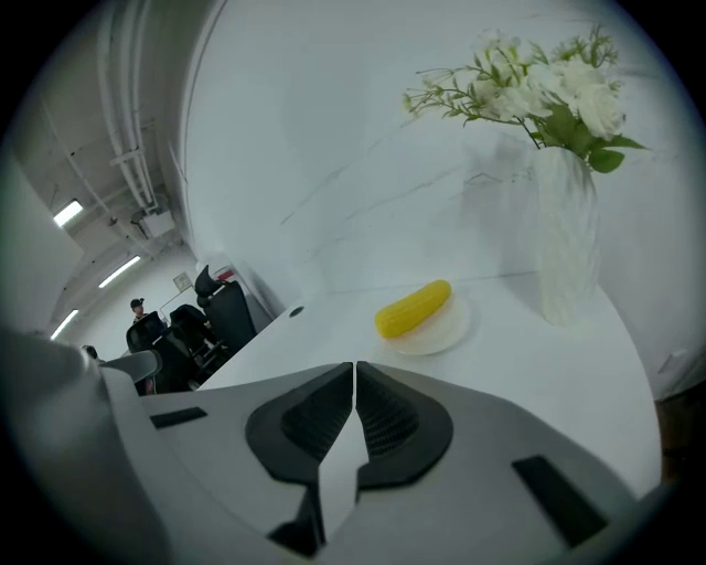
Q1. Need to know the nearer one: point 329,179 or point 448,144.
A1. Point 448,144

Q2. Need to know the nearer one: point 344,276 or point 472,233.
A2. Point 472,233

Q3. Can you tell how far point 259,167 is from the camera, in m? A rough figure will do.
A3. 0.47 m

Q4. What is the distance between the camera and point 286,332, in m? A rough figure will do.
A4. 0.52 m

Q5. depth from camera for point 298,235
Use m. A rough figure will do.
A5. 0.56 m

